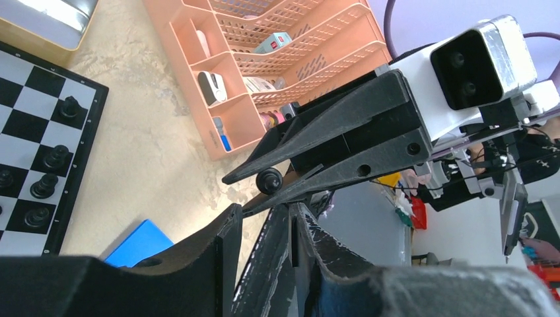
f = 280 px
Q: Give me the fingertip distance to the board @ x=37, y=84. Report lengths in inches. Leave out the unit.
A: 13.7
Q: In this wrist-cam shot, is the black pawn @ x=41, y=189 right of the fingers?
A: Nope
Q: find the forward offset of the black pawn @ x=41, y=189 from the fingertips along the gripper's pointing direction
Report lengths in inches. Leave out the unit.
A: 3.5
